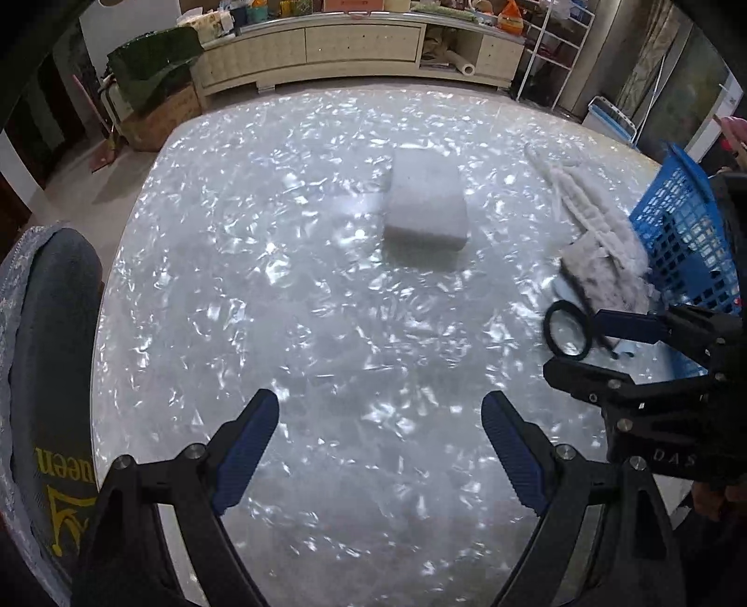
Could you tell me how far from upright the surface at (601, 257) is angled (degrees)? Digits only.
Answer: 86
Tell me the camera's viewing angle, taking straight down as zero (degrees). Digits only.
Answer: 24
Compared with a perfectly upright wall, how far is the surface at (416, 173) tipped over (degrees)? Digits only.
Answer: 88
